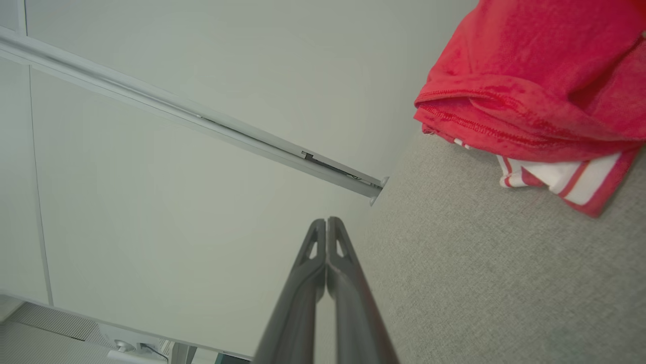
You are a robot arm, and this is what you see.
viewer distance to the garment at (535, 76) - 15.1 cm.
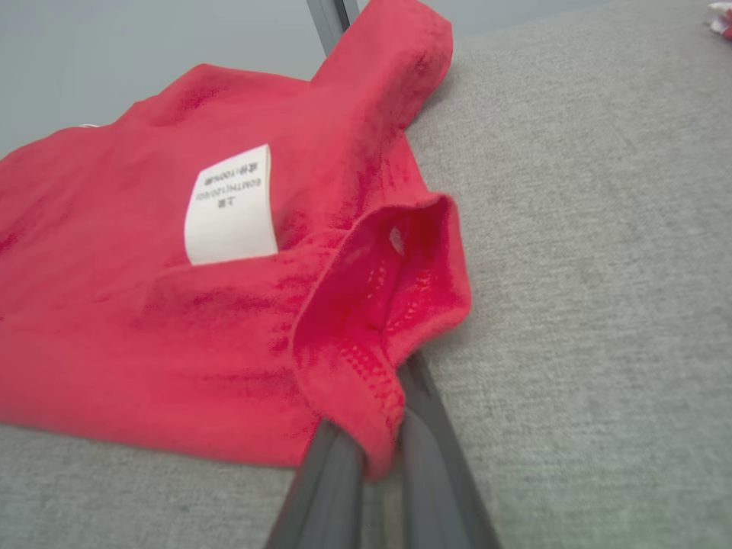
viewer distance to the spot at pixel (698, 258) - 9.4 cm.
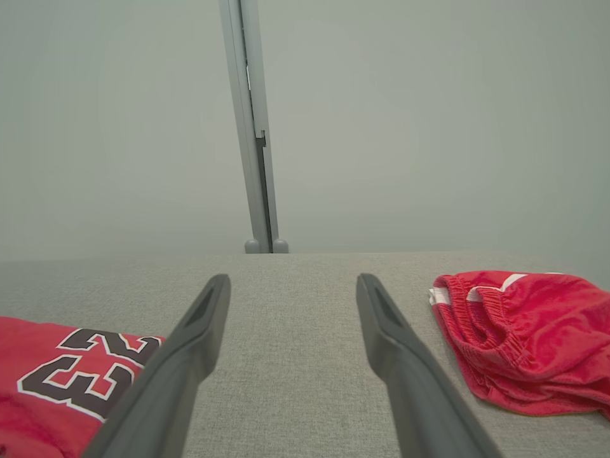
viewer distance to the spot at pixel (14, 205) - 81.8 cm.
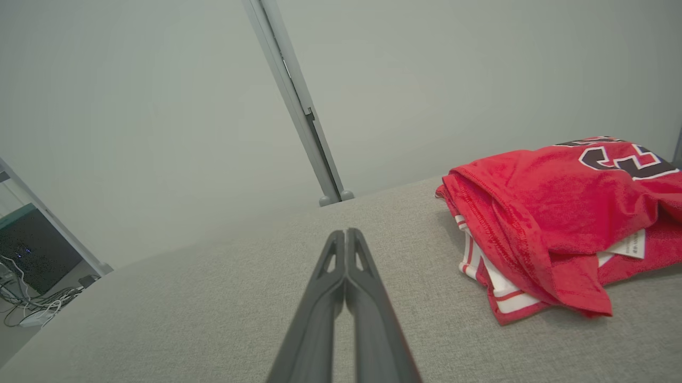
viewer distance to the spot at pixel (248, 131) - 76.6 cm.
